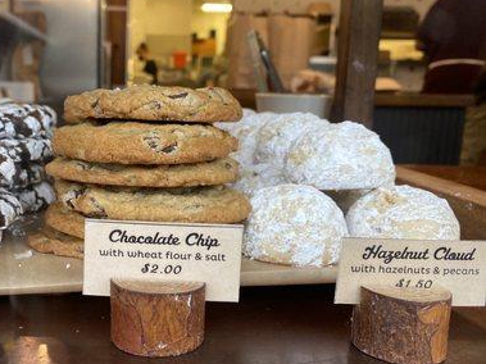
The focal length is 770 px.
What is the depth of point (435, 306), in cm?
38.6
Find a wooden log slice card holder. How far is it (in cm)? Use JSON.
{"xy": [403, 324], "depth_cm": 39.0}
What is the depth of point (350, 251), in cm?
40.6
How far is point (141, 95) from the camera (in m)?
0.441
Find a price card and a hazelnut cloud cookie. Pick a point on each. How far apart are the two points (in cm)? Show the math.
Price card: at (163, 255), depth ≈ 40.0 cm
Hazelnut cloud cookie: at (403, 215), depth ≈ 46.2 cm
Difference across the image ≈ 14.6 cm
Depth difference = 46.2 − 40.0 = 6.2 cm
Distance = √(difference across the image² + depth difference²) = √(14.6² + 6.2²) = 15.9 cm
